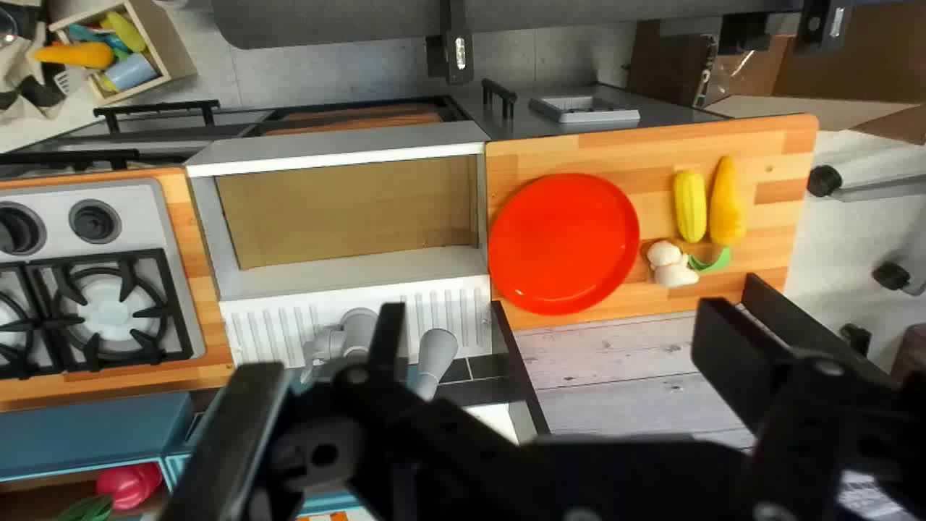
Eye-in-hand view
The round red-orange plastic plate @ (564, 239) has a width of 18.3cm.
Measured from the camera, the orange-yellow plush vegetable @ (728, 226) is 64.0cm away.
